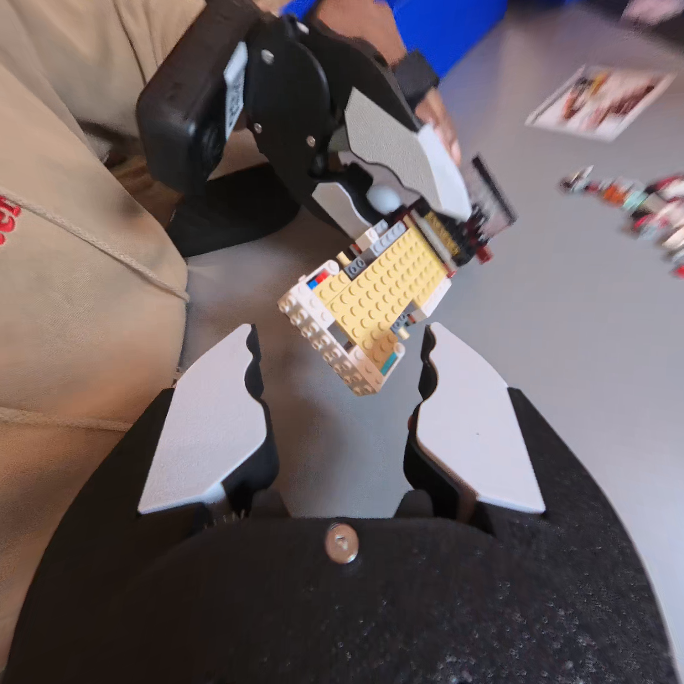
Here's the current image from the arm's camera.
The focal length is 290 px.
Give the depth of point (517, 282) relative to the camera. Measure in cm. Roughly is fine. Digits only. 22
Need depth of point (49, 259) from the camera. Measure in cm. Roughly is fine. Digits only. 19
Can you tell me which is farther away, point (337, 514) or point (676, 46)? point (676, 46)
For my depth test, please say which of point (293, 477) and point (517, 421) is the farther object. point (293, 477)
Not the pixel distance, the real one: how far is point (49, 259) from point (293, 477)? Measure in cm. Roughly is fine. Digits only. 21
Measure point (517, 282) to point (517, 421), straight line. Measure in cm. Roughly is fine. Digits only. 18
Work out how far point (348, 275) is from the camera's viewpoint. Measure in cm. Roughly is fine. Digits only. 15
